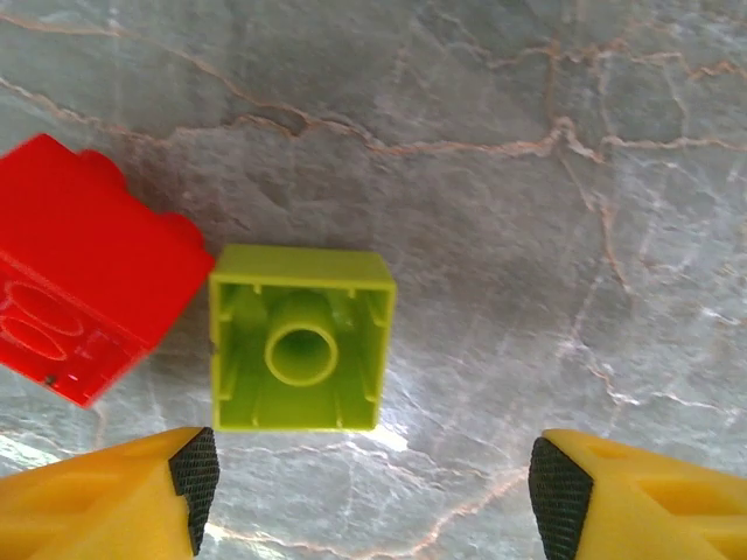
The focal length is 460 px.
Prompt: If someone named the wrong side of the red lego @ (82, 274) for the yellow-green lego @ (301, 340) from the camera's view, which side would the error say: left or right?
Options: left | right
Response: left

Prompt: Which side of the red lego @ (82, 274) is the inner side, facing the yellow-green lego @ (301, 340), in the image, right or left?
Options: right | left
Response: right

